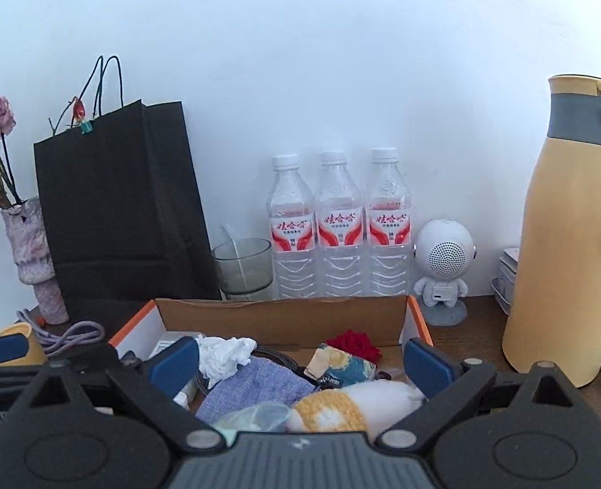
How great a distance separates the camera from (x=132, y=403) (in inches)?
2.51

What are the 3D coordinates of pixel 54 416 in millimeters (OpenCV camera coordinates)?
(-53, 36, 49)

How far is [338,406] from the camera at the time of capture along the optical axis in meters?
0.23

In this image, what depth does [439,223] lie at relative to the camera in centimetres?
41.2

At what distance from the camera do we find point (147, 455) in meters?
0.05

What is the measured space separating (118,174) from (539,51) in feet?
2.02

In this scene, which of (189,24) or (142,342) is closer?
(142,342)

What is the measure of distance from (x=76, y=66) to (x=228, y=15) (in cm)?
30.4

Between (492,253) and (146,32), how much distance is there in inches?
25.23

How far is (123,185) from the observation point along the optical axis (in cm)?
37.9

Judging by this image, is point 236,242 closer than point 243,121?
No

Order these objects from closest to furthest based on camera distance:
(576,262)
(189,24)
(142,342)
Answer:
(576,262) < (142,342) < (189,24)

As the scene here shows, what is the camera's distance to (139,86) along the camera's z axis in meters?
0.44

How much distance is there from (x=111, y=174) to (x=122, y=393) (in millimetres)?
392

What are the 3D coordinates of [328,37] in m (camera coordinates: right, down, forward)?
(0.037, -0.281, 0.388)

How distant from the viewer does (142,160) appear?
0.36 meters

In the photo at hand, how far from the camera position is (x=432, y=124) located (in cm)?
40.8

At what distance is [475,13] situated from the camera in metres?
0.34

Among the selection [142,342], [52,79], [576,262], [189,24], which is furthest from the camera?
[52,79]

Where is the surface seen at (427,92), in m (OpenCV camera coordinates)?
(0.170, -0.207, 0.394)

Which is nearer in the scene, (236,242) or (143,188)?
(143,188)

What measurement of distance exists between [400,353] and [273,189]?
0.26m

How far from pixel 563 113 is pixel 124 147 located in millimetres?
484
